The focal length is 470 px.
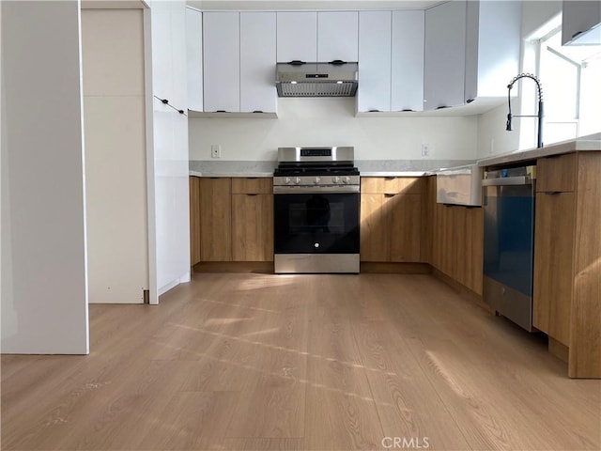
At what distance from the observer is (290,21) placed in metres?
4.14

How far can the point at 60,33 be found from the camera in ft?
6.18

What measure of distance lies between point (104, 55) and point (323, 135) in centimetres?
223

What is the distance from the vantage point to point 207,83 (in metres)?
4.20

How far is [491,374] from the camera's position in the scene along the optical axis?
68.9 inches

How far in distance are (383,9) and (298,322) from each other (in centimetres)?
302

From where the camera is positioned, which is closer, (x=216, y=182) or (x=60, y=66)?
(x=60, y=66)

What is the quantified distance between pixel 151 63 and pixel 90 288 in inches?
56.7

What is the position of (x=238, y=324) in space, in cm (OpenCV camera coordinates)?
(-32, 52, 244)

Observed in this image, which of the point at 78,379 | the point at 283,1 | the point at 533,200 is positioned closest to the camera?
the point at 78,379

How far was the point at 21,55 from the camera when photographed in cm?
188

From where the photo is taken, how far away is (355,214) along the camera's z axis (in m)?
4.11

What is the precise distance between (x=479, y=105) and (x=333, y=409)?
3281 mm

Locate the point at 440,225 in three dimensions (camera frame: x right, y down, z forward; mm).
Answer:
(1100, 4, 3646)

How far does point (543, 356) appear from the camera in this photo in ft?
6.38

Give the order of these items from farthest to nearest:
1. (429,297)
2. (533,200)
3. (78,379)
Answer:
(429,297), (533,200), (78,379)

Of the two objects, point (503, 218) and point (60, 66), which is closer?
point (60, 66)

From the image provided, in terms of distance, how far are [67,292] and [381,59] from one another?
3294mm

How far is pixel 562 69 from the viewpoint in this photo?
3289 millimetres

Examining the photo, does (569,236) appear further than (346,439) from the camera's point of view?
Yes

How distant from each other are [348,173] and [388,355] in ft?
7.74

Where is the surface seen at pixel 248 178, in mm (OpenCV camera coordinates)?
(-466, -415, 4156)

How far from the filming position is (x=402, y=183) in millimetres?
4082
